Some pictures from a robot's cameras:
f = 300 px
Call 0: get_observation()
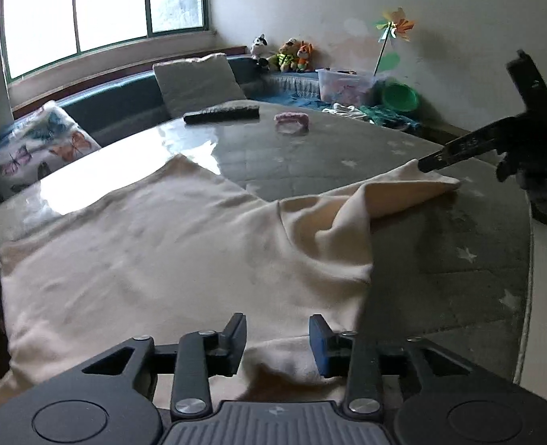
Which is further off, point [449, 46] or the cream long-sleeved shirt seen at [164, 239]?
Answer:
point [449, 46]
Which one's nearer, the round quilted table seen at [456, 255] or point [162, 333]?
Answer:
point [162, 333]
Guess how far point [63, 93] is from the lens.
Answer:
155.6 cm
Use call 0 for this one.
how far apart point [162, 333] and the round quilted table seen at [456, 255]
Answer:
24.8 cm
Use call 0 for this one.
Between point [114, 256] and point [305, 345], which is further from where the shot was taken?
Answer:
point [114, 256]
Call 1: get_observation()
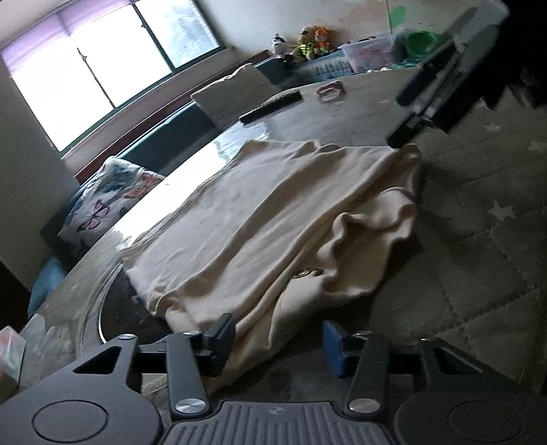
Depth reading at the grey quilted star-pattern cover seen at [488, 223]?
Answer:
16.6 cm
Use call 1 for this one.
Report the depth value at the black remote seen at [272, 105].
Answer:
68.3 cm
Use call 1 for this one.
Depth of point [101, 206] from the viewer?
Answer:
141.9 cm
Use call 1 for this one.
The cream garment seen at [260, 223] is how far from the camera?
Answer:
27.2 cm
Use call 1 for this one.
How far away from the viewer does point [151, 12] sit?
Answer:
227.5 cm
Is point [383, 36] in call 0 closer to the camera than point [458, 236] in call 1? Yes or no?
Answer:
no
